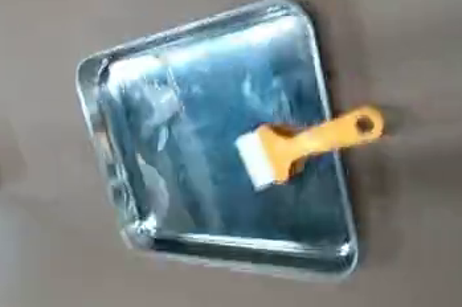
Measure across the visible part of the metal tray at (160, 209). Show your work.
True span: about 20.8 cm
Edge pixels: (190, 22), (239, 268)
Span in pixels = sqrt((239 - 190)^2 + (268 - 22)^2) = 251 px
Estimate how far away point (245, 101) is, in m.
0.402
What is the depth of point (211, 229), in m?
0.476
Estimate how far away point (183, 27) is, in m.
0.402
